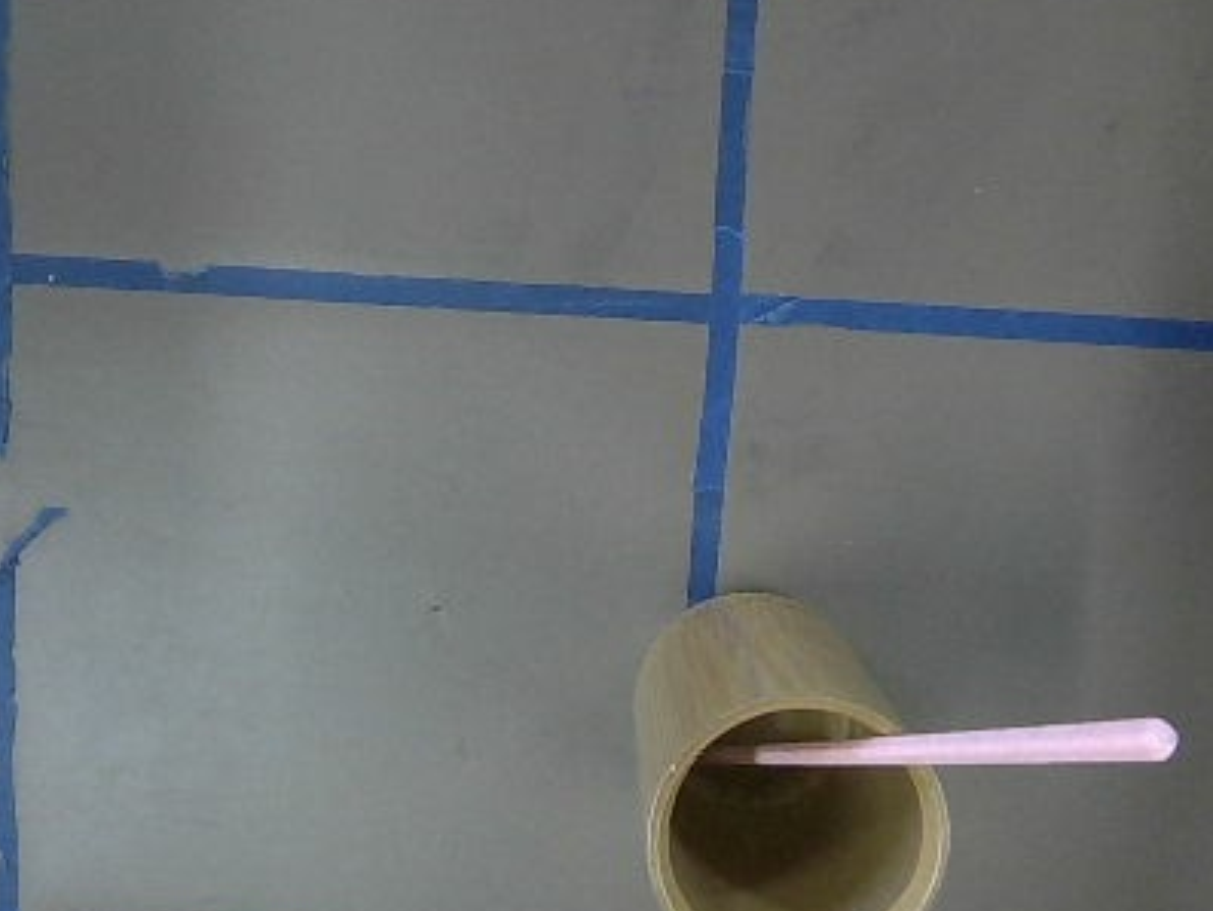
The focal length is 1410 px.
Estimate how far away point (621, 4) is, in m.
0.462
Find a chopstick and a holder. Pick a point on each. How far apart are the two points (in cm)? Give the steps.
Chopstick: pixel (976, 747), depth ≈ 33.8 cm
Holder: pixel (792, 833), depth ≈ 46.7 cm
Difference across the image ≈ 5.6 cm
Depth difference = 46.7 - 33.8 = 12.9 cm
Total distance = √(difference across the image² + depth difference²) = √(5.6² + 12.9²) = 14.1 cm
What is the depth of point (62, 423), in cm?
48.6
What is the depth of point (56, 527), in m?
0.492
